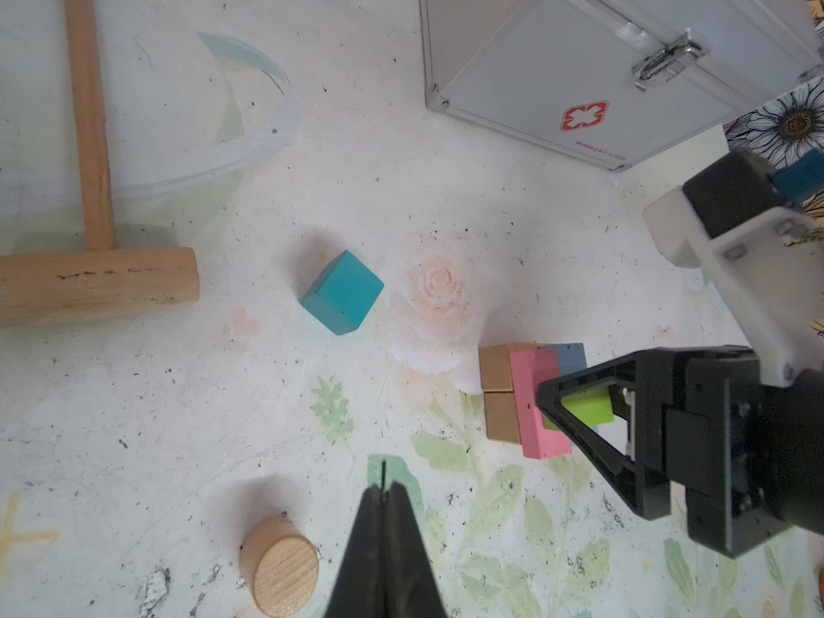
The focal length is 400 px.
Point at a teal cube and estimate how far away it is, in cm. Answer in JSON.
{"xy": [343, 292], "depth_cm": 21.1}
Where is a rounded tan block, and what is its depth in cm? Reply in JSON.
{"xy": [277, 556], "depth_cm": 17.1}
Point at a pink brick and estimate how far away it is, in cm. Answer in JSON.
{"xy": [535, 365], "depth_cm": 24.6}
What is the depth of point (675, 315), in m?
0.425
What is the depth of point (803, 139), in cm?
59.9
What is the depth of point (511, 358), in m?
0.254
